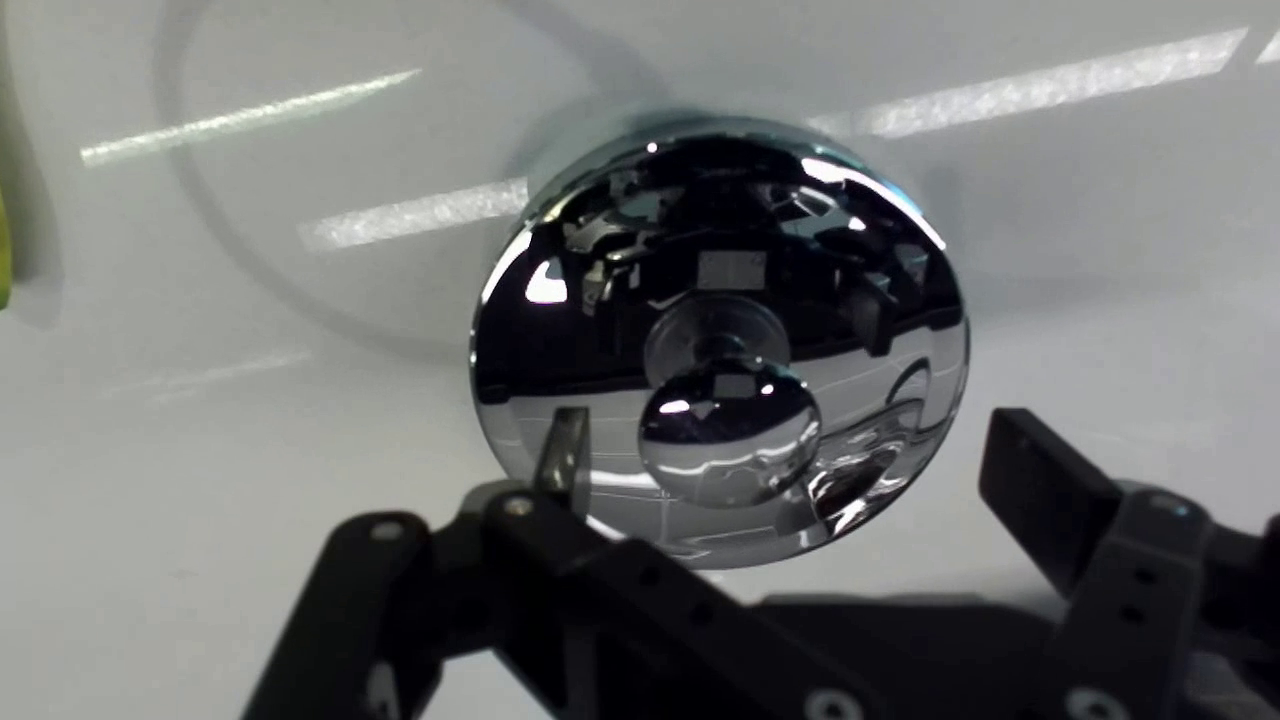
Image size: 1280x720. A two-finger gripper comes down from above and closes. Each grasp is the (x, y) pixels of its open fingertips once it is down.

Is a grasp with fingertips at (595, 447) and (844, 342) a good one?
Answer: Yes

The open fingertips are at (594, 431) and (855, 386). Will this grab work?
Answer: Yes

